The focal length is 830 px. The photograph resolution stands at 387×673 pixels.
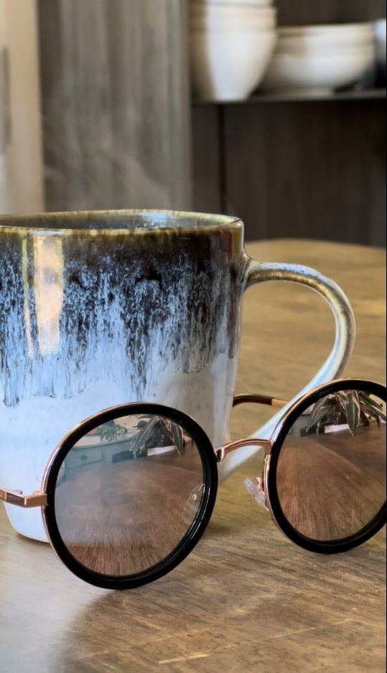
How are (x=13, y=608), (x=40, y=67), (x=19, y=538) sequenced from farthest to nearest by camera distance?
(x=40, y=67) → (x=19, y=538) → (x=13, y=608)

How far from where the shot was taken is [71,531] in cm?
29

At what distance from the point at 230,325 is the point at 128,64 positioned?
4.72 feet

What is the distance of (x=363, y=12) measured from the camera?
198 centimetres

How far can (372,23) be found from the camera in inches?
71.3

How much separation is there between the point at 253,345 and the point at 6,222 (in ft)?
1.15

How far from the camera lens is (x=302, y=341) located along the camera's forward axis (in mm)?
686

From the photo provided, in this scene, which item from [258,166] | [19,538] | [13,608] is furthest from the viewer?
[258,166]

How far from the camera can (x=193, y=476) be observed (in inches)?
12.5

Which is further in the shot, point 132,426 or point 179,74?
point 179,74

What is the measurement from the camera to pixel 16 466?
1.04 feet

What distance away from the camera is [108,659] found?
0.82 ft

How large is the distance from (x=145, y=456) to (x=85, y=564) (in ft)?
0.15

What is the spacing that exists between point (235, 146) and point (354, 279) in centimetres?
122

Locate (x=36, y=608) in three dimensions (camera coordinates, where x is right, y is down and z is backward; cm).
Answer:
(-5, 9, -28)

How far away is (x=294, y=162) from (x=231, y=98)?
0.44 meters

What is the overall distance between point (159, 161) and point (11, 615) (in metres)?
1.53

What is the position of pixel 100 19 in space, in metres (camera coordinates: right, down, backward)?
(-0.18, -0.62, -1.61)

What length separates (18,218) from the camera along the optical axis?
0.36 meters

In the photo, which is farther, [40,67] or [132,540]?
[40,67]

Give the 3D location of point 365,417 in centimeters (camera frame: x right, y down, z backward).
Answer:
(7, 3, -36)

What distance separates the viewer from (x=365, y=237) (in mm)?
2225
